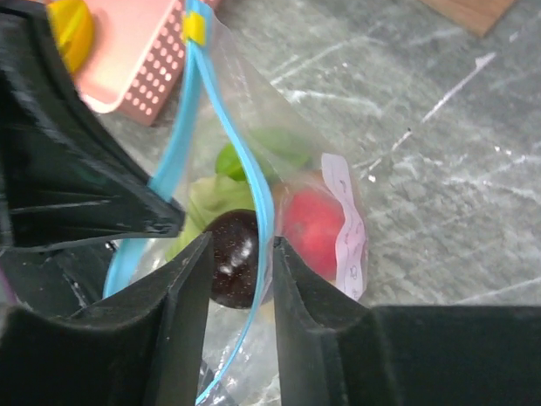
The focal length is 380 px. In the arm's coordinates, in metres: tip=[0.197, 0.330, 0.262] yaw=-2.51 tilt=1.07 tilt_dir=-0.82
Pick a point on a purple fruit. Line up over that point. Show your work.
Purple fruit: at (233, 258)
Going straight down, the gripper lands at: (304, 256)
Error right in the image ≈ -0.025 m
Error up in the image ≈ -0.005 m
Image right, in the arm's axes = (cos(yaw), sin(yaw)) = (cos(-2.51), sin(-2.51)) = (-0.807, -0.590)
Image up, in the arm's axes = (-sin(yaw), cos(yaw)) = (0.590, -0.807)
Move = error right × image right + error up × image up = -0.025 × (-0.807, -0.590) + (-0.005) × (0.590, -0.807) = (0.017, 0.019) m
Goal = tip + move = (0.197, 0.330) + (0.017, 0.019) = (0.214, 0.349) m
Distance to move = √(0.017² + 0.019²) = 0.025 m
Lined up before moving (within 0.02 m)? 0.025 ≥ 0.02, so no
